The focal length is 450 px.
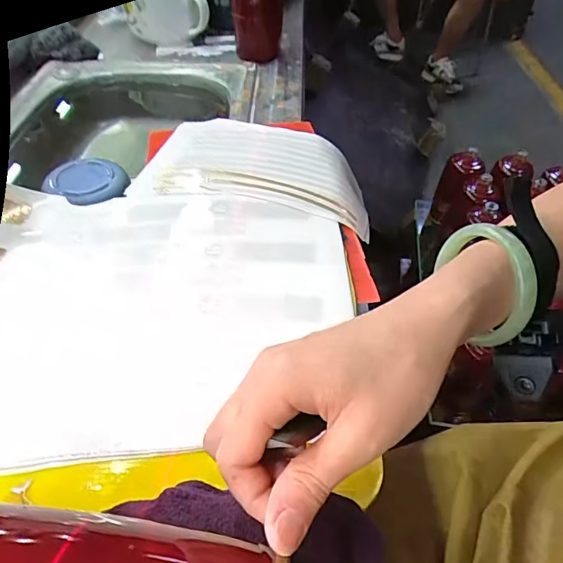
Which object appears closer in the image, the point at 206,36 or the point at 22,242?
the point at 22,242

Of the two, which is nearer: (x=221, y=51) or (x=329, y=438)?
(x=329, y=438)

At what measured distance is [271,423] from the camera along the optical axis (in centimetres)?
20.1

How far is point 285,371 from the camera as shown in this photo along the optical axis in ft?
0.660

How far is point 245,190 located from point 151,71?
394 mm

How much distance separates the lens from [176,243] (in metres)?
0.441

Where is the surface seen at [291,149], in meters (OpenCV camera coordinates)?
(0.012, -0.161, 0.545)

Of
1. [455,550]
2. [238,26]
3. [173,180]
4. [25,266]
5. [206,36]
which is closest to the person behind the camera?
[455,550]

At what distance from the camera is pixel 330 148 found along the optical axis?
0.557 metres

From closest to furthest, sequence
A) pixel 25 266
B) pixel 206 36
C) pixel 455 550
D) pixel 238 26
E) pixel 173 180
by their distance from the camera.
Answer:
pixel 455 550
pixel 25 266
pixel 173 180
pixel 238 26
pixel 206 36

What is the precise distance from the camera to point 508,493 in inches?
13.63

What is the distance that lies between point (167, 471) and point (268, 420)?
13.0cm

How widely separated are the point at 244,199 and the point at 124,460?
11.12 inches

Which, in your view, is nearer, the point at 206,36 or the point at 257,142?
the point at 257,142

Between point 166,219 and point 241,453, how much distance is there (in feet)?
1.036

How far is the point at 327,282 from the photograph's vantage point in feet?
1.345

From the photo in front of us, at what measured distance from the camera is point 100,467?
29.8 cm

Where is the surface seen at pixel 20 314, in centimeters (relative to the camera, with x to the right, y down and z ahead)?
(-22.9, 2.9, 39.5)

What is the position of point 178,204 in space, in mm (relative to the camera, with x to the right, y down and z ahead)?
(-110, -83, 482)

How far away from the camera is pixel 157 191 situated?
494 millimetres

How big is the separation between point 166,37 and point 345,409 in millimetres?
816

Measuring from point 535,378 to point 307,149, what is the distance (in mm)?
377

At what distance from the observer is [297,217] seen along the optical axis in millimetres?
463
